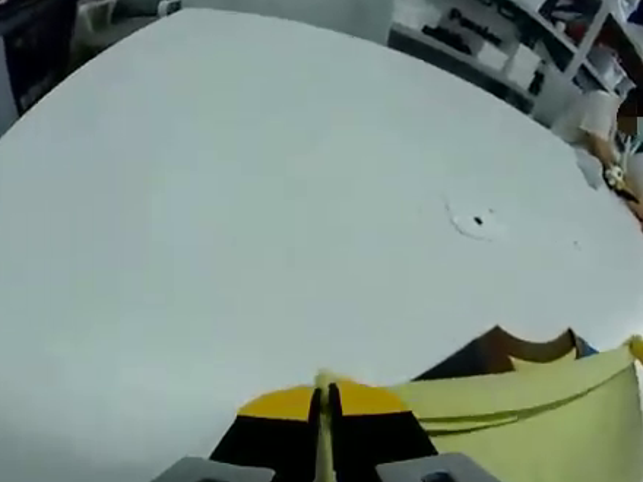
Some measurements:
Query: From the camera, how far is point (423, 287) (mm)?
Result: 202 mm
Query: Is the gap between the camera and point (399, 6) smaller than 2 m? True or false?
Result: True
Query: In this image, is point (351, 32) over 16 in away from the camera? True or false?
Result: True
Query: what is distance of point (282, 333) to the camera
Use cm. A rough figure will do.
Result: 16 cm
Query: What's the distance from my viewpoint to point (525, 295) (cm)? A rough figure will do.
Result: 23 cm
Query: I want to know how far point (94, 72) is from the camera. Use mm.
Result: 269 mm
